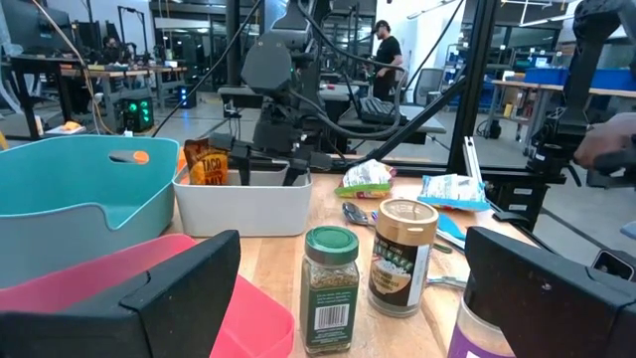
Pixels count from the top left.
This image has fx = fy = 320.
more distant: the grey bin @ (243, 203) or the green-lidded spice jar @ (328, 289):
grey bin
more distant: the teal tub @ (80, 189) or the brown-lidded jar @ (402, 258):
teal tub
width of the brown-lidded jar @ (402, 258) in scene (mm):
54
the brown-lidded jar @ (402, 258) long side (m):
0.12
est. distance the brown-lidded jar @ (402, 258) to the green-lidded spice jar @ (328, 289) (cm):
9
